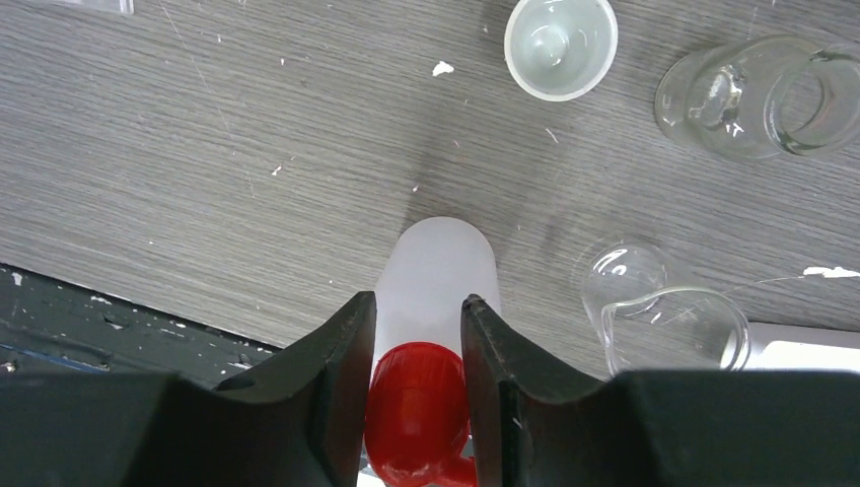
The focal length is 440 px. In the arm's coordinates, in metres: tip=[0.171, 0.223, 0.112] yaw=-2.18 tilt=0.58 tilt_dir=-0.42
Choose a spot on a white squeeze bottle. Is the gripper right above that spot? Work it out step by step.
White squeeze bottle: pixel (436, 269)
Spot straight below the gripper: (415, 302)
Gap right in the image ≈ 0.004 m
Gap up in the image ≈ -0.002 m
Image right, in the arm's axes = (cos(yaw), sin(yaw)) = (cos(-2.18), sin(-2.18)) = (-0.572, -0.820)
Image up, in the arm's axes = (-sin(yaw), cos(yaw)) = (0.820, -0.572)
Move = gap right * image right + gap up * image up = 0.004 * (-0.572, -0.820) + (-0.002) * (0.820, -0.572) = (-0.004, -0.002) m
Goal = tip + move = (0.171, 0.223) + (-0.004, -0.002) = (0.167, 0.221) m
Distance to move = sqrt((-0.004)^2 + (-0.002)^2) = 0.004 m
Lined up (within 0.02 m)? 0.004 < 0.02, so yes
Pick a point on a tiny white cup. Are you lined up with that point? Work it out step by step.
Tiny white cup: pixel (561, 46)
Spot straight below the gripper: (415, 302)
Gap right in the image ≈ 0.057 m
Gap up in the image ≈ 0.091 m
Image right, in the arm's axes = (cos(yaw), sin(yaw)) = (cos(-2.18), sin(-2.18)) = (-0.572, -0.820)
Image up, in the arm's axes = (-sin(yaw), cos(yaw)) = (0.820, -0.572)
Move = gap right * image right + gap up * image up = 0.057 * (-0.572, -0.820) + 0.091 * (0.820, -0.572) = (0.042, -0.099) m
Goal = tip + move = (0.171, 0.223) + (0.042, -0.099) = (0.213, 0.124) m
Distance to move = sqrt(0.042^2 + (-0.099)^2) = 0.108 m
Lined up (within 0.02 m)? 0.108 >= 0.02, so no
